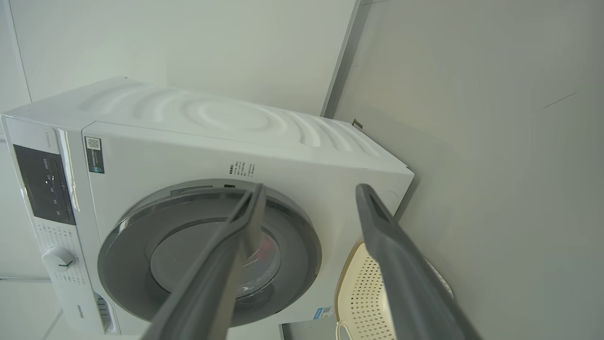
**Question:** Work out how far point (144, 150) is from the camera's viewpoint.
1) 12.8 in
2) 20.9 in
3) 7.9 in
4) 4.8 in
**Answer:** 3

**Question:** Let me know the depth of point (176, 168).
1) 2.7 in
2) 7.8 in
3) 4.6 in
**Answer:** 2

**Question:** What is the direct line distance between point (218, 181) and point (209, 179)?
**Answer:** 0.3 in

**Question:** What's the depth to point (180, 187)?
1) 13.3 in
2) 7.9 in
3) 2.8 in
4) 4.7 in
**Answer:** 2

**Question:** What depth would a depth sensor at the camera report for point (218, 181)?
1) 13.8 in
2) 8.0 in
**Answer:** 2

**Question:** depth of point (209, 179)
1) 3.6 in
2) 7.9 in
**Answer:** 2

